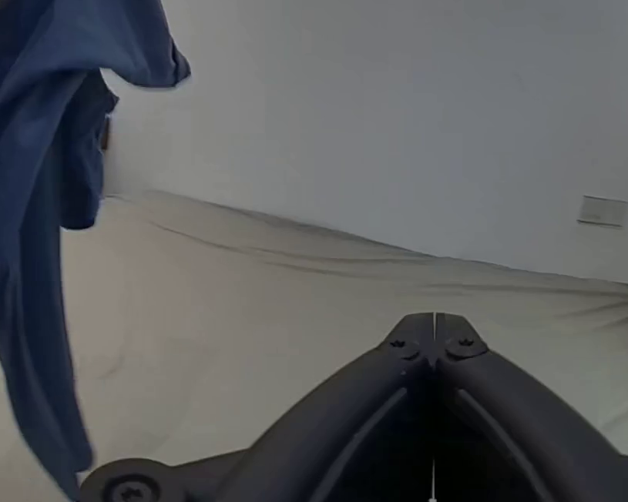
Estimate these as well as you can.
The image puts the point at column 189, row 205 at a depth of 5.4 feet.
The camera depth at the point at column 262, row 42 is 4.8 feet.
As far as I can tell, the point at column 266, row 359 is 2.8 feet from the camera.
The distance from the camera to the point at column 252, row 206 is 5.5 feet.
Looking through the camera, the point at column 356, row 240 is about 5.0 feet away.
